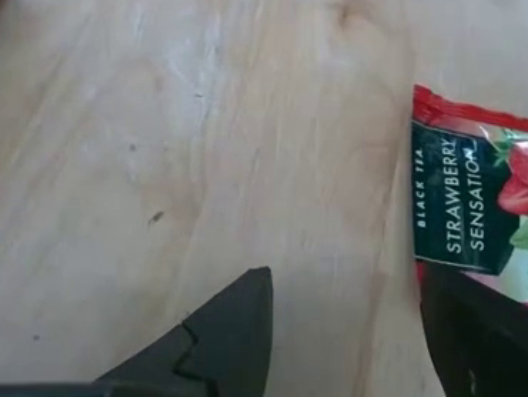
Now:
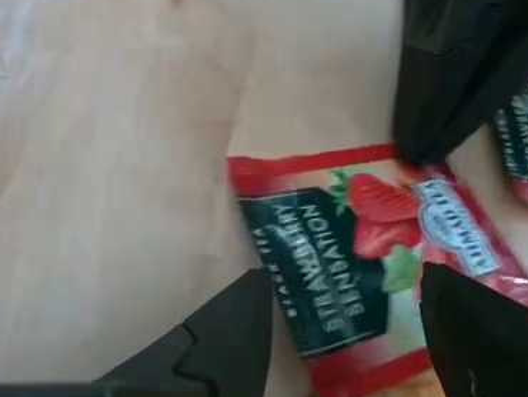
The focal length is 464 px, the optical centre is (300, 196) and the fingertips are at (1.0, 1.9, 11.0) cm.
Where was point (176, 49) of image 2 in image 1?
[344, 69]
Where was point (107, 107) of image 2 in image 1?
[287, 125]
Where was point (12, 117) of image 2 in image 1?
[209, 131]
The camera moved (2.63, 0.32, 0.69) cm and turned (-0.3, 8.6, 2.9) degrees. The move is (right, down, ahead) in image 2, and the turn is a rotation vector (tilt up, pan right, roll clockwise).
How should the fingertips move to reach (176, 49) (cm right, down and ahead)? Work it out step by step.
Match in image 1: (344, 69)
Lens distortion: small
Corrected for the turn = (344, 69) rotated by (0.3, -8.6, -2.9) degrees = (268, 66)
Parallax in x = 268 - 176 = 92 px
Pixels from centre = 268 - 300 = -32 px
Depth = (focal length × move right - pixels from centre × move ahead) / parallax = (464 × 2.63 - (-32) × 0.69) / 92 = (1220.32 - (-22.08)) / 92 = 1242.4 / 92 = 13.5 cm
Right of the camera = (x - centre x) × depth / focal length = (176 - 300) × 13.5 / 464 = -3.6 cm
Down from the camera = (y - centre y) × depth / focal length = (49 - 196) × 13.5 / 464 = -4.3 cm
From the fingertips = (right, down, depth) - fingertips = (-3.6, -4.3, 13.5) - (1.0, 1.9, 11.0) = (-4.6, -6.2, 2.5) cm
Between the fingers? no
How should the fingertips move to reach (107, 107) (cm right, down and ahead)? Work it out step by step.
Match in image 1: (287, 125)
Lens distortion: small
Corrected for the turn = (287, 125) rotated by (0.3, -8.6, -2.9) degrees = (213, 124)
Parallax in x = 213 - 107 = 106 px
Pixels from centre = 213 - 300 = -87 px
Depth = (focal length × move right - pixels from centre × move ahead) / parallax = (464 × 2.63 - (-87) × 0.69) / 106 = (1220.32 - (-60.03)) / 106 = 1280.35 / 106 = 12.1 cm
Right of the camera = (x - centre x) × depth / focal length = (107 - 300) × 12.1 / 464 = -5.0 cm
Down from the camera = (y - centre y) × depth / focal length = (107 - 196) × 12.1 / 464 = -2.3 cm
From the fingertips = (right, down, depth) - fingertips = (-5.0, -2.3, 12.1) - (1.0, 1.9, 11.0) = (-6.0, -4.2, 1.1) cm
Between the fingers? no
